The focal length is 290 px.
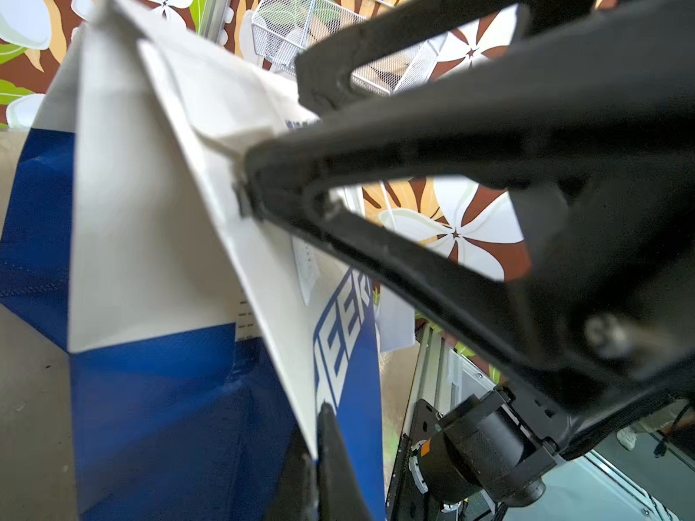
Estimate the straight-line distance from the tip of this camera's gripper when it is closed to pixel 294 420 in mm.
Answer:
8

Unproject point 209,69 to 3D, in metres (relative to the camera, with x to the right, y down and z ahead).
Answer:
(-0.034, -0.043, 0.067)

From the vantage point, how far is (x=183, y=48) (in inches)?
2.43

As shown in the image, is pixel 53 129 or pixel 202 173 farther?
pixel 53 129

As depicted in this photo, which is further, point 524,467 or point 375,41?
point 524,467

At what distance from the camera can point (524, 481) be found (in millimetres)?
287

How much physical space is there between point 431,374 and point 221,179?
54.7cm

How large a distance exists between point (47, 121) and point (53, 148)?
0.023 meters

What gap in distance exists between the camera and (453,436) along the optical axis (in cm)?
32.0

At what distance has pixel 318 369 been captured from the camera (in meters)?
0.090

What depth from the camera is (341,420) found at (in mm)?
104

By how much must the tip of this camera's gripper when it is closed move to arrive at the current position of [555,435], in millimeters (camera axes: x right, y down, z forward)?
(197, 100, 194)

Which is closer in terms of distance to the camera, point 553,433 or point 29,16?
point 553,433

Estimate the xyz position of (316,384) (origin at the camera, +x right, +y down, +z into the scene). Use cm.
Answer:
(-1.0, 3.4, 8.6)

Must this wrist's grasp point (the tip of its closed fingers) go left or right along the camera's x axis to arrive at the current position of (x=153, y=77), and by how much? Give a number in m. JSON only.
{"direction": "left", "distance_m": 0.029}

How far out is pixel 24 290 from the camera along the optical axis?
9.42 inches

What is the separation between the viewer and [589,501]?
1.736 ft

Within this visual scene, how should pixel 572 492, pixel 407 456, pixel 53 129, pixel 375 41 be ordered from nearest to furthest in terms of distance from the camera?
pixel 375 41 → pixel 53 129 → pixel 407 456 → pixel 572 492

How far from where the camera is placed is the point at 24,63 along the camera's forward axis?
391 mm

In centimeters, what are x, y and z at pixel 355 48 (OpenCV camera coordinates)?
(0.2, -5.5, 8.1)

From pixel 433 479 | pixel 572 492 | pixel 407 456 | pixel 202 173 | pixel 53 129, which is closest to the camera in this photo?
pixel 202 173

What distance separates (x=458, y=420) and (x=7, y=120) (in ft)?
2.483

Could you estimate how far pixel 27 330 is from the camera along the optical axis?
24.2 cm

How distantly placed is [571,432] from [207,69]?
14.84 inches

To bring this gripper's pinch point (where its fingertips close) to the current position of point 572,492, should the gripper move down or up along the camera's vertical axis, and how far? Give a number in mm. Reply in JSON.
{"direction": "down", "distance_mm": 304}

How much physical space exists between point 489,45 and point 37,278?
0.635 meters

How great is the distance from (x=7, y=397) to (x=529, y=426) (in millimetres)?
452
